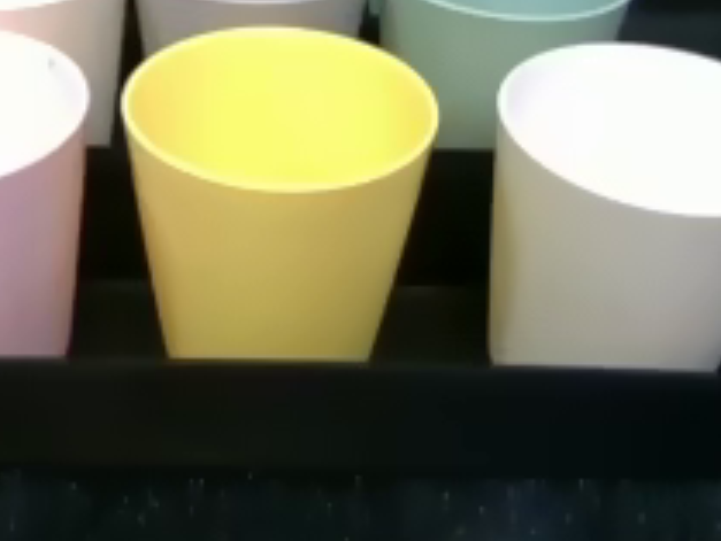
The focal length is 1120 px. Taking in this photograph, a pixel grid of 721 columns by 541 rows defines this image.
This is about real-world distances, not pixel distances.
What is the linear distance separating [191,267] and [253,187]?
0.107ft

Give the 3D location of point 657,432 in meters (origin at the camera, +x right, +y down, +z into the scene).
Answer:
(0.069, 0.038, 0.284)

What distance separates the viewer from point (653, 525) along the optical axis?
29.2 cm

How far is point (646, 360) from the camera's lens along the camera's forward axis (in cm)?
27.7

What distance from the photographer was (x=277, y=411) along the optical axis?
0.269m

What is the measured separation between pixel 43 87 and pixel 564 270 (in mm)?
133

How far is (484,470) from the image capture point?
0.293 meters

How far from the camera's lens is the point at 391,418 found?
27.4cm

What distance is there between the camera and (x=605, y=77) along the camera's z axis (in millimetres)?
297

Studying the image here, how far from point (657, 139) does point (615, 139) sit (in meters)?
0.010

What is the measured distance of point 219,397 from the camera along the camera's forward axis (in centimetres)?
26.4

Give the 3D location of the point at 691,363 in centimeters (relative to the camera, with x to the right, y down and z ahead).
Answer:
(7.7, 2.1, 28.2)

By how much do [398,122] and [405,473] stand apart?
0.293 ft

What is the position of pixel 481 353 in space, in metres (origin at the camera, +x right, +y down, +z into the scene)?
(0.033, 0.023, 0.329)

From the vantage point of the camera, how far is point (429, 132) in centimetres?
25.6

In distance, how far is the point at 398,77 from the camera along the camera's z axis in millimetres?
276

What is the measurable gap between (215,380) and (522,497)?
0.283ft
